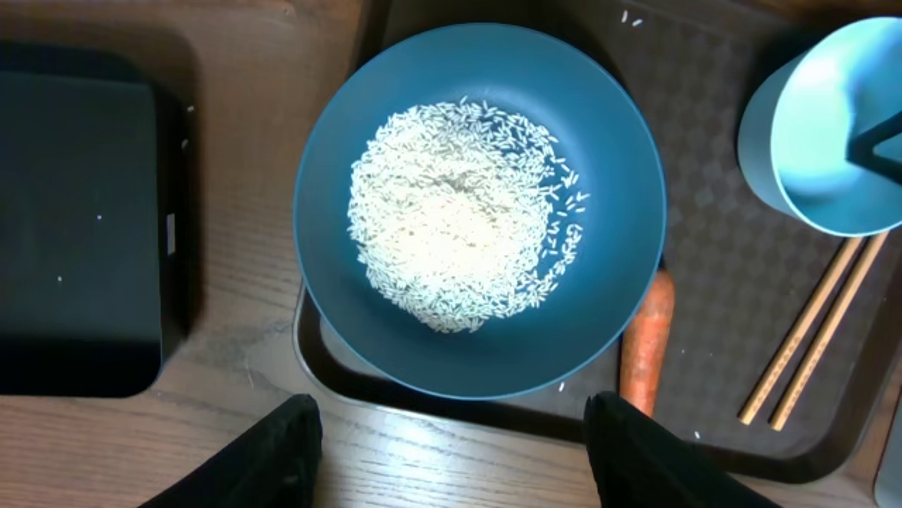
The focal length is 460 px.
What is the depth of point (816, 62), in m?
0.28
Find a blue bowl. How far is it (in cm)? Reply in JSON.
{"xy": [502, 64], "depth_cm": 26.2}
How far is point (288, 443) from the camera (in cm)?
7.8
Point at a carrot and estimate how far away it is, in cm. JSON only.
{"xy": [646, 332], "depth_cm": 29.1}
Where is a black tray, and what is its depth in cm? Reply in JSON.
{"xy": [691, 61], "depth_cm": 28.7}
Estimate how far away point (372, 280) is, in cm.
29.3
